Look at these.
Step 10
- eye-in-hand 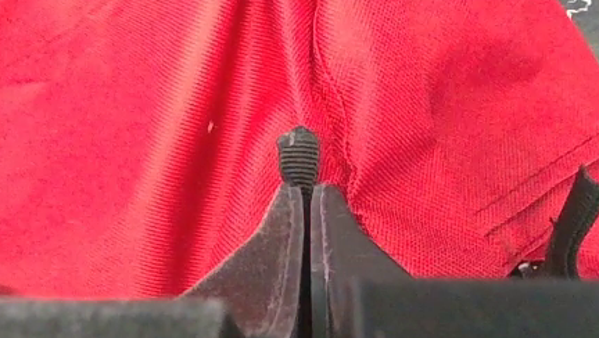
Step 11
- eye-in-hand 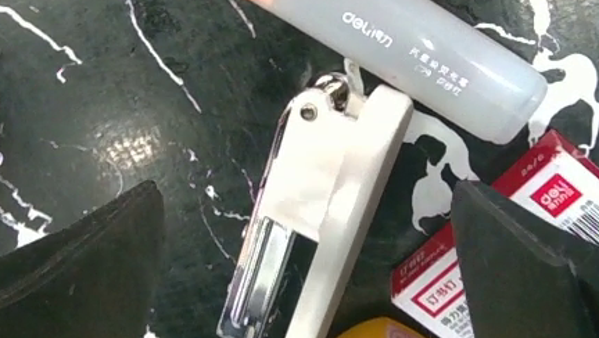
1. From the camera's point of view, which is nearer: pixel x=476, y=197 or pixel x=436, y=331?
pixel x=476, y=197
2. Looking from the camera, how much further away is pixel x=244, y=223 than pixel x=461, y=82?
4.8 centimetres
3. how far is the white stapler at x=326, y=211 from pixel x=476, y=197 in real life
4.8 centimetres
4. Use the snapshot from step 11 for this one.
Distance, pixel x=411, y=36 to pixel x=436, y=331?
9.2 centimetres
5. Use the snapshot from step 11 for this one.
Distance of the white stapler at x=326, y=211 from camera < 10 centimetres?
no
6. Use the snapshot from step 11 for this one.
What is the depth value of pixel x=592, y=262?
9.1 centimetres
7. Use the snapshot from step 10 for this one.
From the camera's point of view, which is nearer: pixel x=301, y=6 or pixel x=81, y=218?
pixel x=301, y=6
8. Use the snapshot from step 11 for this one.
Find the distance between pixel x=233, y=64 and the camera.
17.3 centimetres
